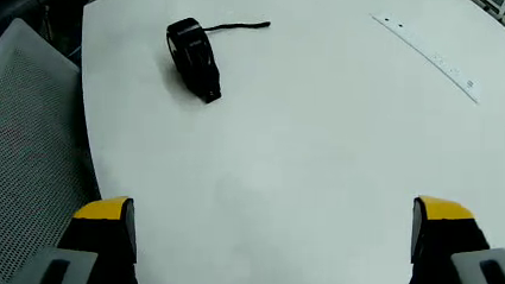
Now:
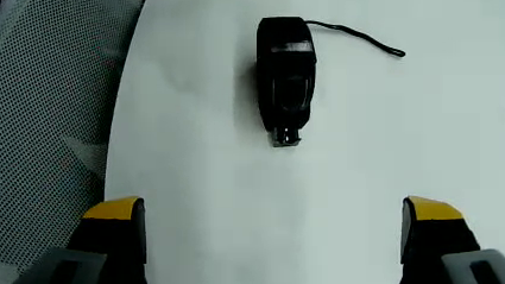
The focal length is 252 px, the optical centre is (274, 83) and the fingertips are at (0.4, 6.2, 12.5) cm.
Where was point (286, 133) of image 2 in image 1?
[209, 89]
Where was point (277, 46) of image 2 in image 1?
[180, 31]
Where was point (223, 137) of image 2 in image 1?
[169, 112]
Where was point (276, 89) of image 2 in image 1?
[189, 54]
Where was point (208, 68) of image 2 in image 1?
[142, 77]
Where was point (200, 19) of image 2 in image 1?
[124, 49]
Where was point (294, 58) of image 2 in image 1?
[193, 33]
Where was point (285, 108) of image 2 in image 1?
[199, 65]
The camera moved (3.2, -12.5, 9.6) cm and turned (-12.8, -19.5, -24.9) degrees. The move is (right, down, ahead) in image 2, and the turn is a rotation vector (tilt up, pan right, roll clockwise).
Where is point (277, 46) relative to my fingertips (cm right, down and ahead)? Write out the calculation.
Match in image 1: (180, 31)
Lens distortion: too large to triangulate
Depth by eye ≈ 18.5 cm
Right of the camera = (x - centre x) * depth / focal length = (277 - 274) * 18.5 / 252 = 0.2 cm
Down from the camera = (y - centre y) * depth / focal length = (46 - 83) * 18.5 / 252 = -2.7 cm
From the fingertips = (right, down, depth) - fingertips = (0.2, -2.7, 18.5) - (0.4, 6.2, 12.5) = (-0.2, -8.9, 6.0) cm
Between the fingers? no
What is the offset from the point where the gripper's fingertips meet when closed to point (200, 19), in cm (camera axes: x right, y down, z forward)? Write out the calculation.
Match in image 1: (124, 49)
Lens distortion: too large to triangulate
Depth by eye ≈ 29.9 cm
Right of the camera ≈ -9.4 cm
Down from the camera ≈ -8.0 cm
From the fingertips = (right, down, depth) - fingertips = (-9.4, -8.0, 29.9) - (0.4, 6.2, 12.5) = (-9.8, -14.2, 17.4) cm
Between the fingers? no
